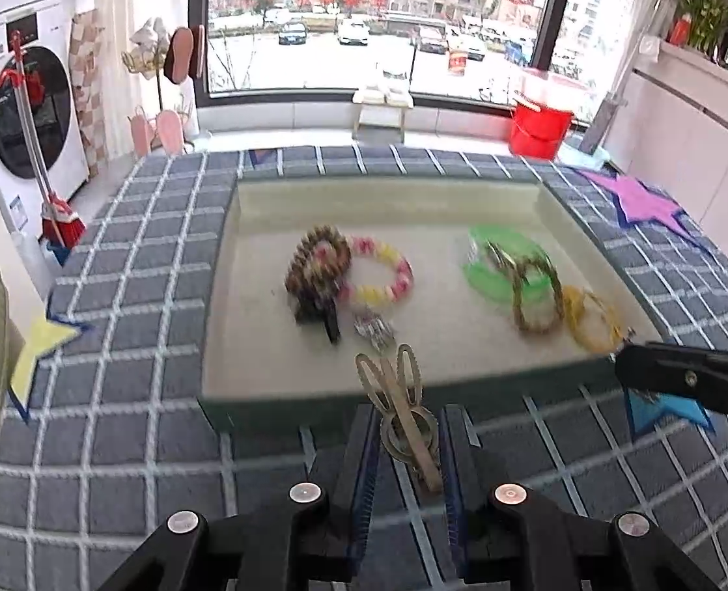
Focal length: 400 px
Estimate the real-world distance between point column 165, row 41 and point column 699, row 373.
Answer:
Roughly 1844 millimetres
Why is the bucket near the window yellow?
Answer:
The bucket near the window is actually red, not yellow.
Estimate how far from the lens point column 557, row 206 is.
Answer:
Roughly 342 millimetres
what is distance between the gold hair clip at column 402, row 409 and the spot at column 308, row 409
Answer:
Roughly 69 millimetres
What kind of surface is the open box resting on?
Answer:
A dark grey checked cloth with white lines
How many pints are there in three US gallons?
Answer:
There are 24 US pints in three US gallons.
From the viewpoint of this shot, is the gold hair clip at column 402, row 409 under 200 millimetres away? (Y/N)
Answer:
Y
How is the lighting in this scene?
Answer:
Bright daylight from the large window
